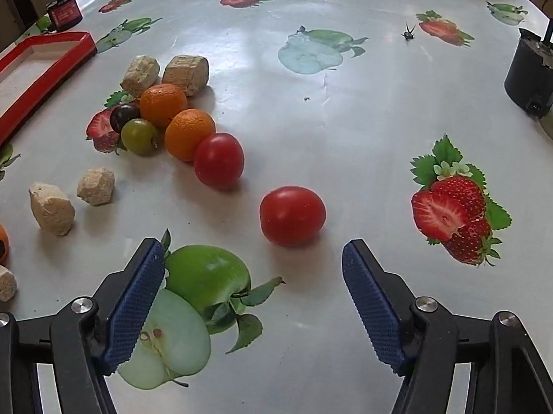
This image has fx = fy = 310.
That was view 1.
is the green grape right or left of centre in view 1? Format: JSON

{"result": "left"}

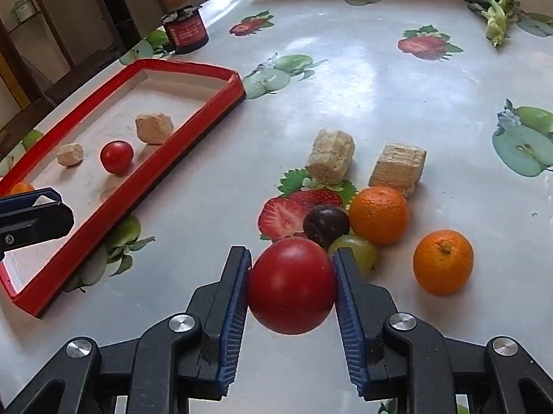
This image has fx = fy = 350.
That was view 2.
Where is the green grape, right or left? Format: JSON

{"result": "right"}

